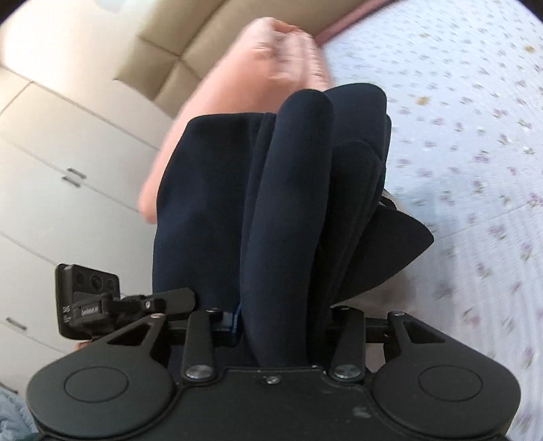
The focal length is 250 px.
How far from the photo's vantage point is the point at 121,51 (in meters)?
0.94

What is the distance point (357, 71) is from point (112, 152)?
1516 millimetres

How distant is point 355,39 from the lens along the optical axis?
19.45 inches

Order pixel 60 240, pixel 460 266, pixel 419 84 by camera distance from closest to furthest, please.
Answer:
pixel 460 266 → pixel 419 84 → pixel 60 240

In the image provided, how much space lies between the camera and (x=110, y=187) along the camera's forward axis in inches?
49.88

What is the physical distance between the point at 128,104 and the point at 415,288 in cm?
177.2

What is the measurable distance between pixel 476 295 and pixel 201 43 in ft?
3.59

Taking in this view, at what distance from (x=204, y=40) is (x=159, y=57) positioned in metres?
0.24

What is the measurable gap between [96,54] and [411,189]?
173.7cm

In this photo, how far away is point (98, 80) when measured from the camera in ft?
3.49

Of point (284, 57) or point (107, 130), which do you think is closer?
point (284, 57)

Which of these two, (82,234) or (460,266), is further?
(82,234)

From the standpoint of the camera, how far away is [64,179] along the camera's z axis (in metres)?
1.05

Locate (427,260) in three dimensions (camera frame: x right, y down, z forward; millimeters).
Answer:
(143, 23, 208)

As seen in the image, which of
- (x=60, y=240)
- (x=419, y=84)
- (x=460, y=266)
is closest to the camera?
(x=460, y=266)

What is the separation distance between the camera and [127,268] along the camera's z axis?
48.83 inches

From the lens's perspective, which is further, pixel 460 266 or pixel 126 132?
pixel 126 132

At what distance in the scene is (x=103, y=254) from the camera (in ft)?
3.79

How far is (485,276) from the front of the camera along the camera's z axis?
0.16 m

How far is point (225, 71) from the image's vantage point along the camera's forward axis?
0.42 metres

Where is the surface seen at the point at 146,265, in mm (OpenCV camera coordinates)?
(-758, 169, 1333)

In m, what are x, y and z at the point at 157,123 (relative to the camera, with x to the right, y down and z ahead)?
(-0.789, -0.748, 1.435)

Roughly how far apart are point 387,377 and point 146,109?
176.8 centimetres
